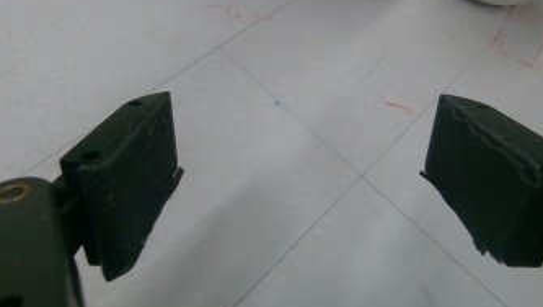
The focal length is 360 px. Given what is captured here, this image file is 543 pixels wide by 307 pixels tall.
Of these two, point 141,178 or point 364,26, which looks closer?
point 141,178

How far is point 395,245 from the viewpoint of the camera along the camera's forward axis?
13.7 cm

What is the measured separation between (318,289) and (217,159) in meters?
0.064

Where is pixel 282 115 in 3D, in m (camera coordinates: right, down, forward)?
(0.005, -0.017, 0.160)

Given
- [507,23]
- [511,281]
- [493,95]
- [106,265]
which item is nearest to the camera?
[106,265]

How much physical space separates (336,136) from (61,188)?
0.364 ft

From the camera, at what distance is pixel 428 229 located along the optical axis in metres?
0.140

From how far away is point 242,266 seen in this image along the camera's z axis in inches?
5.10

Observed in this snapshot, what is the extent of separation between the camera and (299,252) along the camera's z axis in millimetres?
133

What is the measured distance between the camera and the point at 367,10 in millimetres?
193

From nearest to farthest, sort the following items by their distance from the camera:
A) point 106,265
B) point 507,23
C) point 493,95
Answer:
1. point 106,265
2. point 493,95
3. point 507,23

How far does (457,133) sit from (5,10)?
20.8cm

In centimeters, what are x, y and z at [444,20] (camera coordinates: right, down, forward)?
(9.7, -7.4, 19.4)

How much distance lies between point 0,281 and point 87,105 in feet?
0.381

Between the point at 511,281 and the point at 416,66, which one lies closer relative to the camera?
the point at 511,281

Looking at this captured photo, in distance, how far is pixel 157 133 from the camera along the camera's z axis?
95mm

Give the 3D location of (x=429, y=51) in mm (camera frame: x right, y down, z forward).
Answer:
(83, -54, 183)

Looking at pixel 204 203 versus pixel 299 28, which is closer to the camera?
pixel 204 203

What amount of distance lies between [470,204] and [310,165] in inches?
2.93

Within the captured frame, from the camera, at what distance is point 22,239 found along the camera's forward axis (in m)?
0.060

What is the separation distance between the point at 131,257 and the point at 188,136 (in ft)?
0.246

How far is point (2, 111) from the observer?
15.0 cm

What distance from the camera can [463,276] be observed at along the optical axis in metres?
0.133
